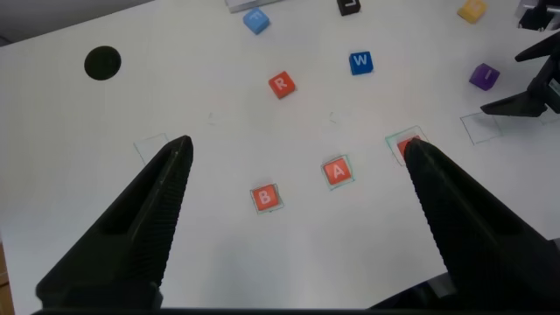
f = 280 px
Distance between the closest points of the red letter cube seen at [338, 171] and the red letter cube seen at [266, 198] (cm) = 7.3
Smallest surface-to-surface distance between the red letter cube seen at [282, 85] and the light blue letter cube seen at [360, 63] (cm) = 9.1
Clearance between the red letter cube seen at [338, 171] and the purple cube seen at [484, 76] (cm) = 22.8
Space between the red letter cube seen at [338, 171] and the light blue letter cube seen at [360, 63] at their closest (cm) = 12.8
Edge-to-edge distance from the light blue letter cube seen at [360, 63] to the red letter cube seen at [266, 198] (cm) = 21.0
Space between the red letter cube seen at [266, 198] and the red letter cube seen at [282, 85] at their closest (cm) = 12.8
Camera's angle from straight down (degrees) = 10
